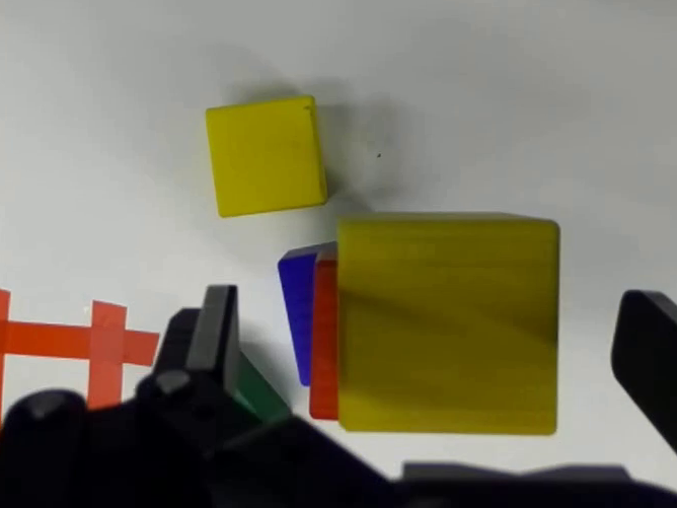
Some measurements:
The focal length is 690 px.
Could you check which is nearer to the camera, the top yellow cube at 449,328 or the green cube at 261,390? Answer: the top yellow cube
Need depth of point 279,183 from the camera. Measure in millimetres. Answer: 306 mm
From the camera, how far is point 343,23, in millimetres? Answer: 348 mm
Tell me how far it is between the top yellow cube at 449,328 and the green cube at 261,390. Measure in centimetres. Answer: 20.4 cm
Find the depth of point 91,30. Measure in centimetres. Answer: 34.7 cm
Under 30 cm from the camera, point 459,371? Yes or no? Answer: yes
